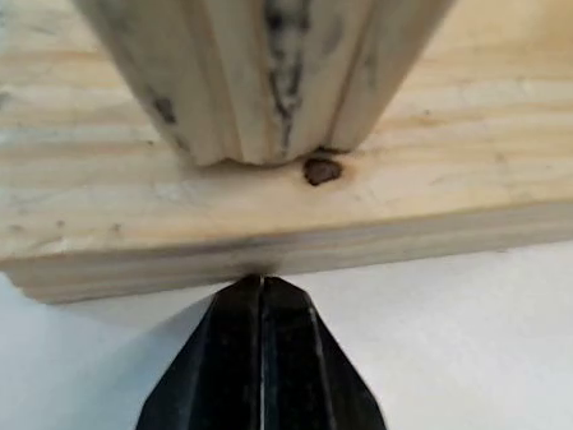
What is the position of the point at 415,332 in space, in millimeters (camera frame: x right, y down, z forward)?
(34, 31, 103)

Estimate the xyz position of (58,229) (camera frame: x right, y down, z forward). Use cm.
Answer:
(-4.1, 0.2, 6.6)

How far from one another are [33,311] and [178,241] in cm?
4.9

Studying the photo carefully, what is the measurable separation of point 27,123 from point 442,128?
85mm

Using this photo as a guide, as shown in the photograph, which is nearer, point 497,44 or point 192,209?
point 192,209

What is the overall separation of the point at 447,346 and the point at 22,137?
10.9cm

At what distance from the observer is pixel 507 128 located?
0.09m

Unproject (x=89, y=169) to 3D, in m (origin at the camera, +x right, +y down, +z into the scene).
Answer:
(-0.037, -0.009, 0.071)

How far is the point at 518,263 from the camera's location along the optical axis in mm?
116

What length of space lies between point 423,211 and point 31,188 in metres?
0.08

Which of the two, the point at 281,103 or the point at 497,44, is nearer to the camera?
the point at 281,103

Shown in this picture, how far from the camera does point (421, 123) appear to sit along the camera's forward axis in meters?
0.09

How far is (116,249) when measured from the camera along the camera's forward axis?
6.7 centimetres

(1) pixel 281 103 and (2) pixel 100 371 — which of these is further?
(2) pixel 100 371

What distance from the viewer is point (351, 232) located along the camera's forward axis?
8.3 cm

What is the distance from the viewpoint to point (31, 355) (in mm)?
84

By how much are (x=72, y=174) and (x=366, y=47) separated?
2.15 inches

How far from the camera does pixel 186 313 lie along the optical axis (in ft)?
0.31

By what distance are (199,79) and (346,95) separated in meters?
0.02

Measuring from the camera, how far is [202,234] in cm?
7.1

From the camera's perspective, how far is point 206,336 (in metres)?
0.07
